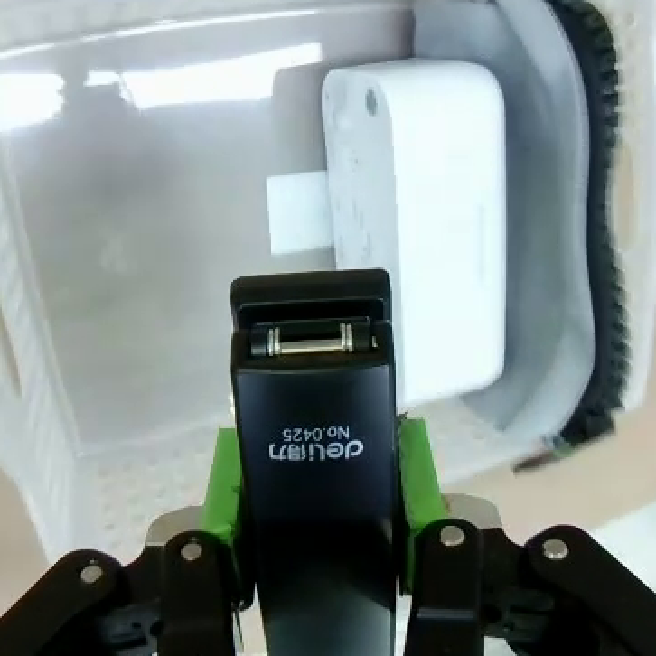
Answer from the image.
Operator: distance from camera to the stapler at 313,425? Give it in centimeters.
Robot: 11.4 cm
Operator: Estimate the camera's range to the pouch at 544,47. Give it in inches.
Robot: 8.2 in
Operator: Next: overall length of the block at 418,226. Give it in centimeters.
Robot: 13.2 cm
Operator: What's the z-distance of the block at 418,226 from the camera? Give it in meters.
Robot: 0.227 m
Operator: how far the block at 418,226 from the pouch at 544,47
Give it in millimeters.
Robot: 80 mm
